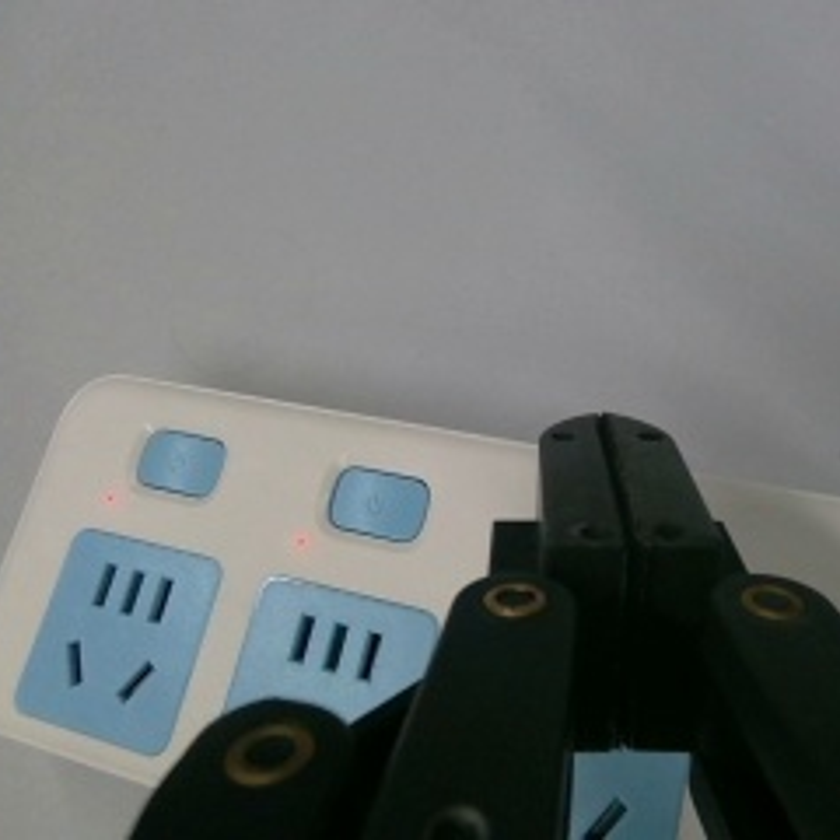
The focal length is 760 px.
If the socket near column 106, row 673 had been mistakenly moved to exactly where the power strip near column 250, row 544 is, which way would it need to go back in the image, left or right? Format: JSON
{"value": "left"}
To push the power strip near column 250, row 544 away from the button near column 379, row 498, which side of the power strip near column 250, row 544 does my hand go on, left or right, from the camera's view? Format: JSON
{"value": "right"}
Is the socket near column 106, row 673 neither right of the centre nor in the exact middle of the photo? Format: JSON
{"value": "yes"}
When resizing the outline of the button near column 379, row 498 to match the socket near column 106, row 673, would a scale factor above 1 be an error? Format: JSON
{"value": "no"}
If a gripper is opened to exactly fit the button near column 379, row 498 and then used on the socket near column 106, row 673, would the opening be too narrow or too wide? Format: JSON
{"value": "too narrow"}
